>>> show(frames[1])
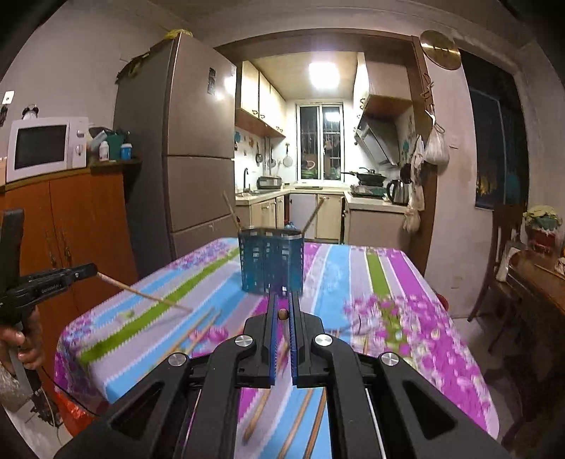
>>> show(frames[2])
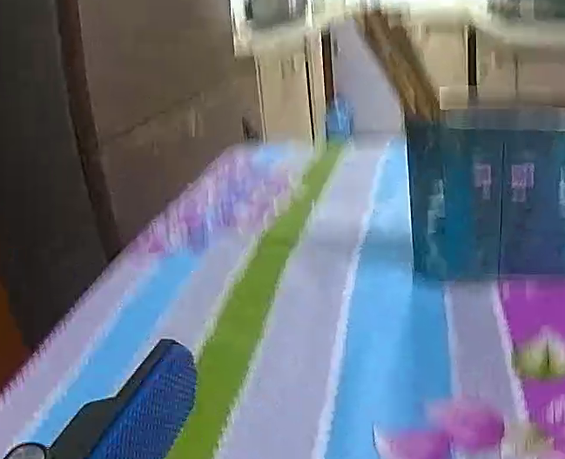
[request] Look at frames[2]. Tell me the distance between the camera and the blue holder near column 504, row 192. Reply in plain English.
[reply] I'd say 37.7 cm.
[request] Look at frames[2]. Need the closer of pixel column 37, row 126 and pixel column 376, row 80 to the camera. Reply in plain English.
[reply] pixel column 37, row 126
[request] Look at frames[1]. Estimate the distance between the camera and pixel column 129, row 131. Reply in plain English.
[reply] It's roughly 86.8 cm from the lens.
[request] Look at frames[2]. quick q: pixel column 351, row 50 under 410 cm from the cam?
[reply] Yep.
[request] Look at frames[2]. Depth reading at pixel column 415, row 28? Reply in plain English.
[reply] I'd estimate 277.7 cm.
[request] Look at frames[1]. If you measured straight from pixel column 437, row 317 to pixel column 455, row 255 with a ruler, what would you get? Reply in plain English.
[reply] It's about 124.0 cm.
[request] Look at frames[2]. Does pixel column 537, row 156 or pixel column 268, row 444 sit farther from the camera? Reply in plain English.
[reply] It's pixel column 537, row 156.
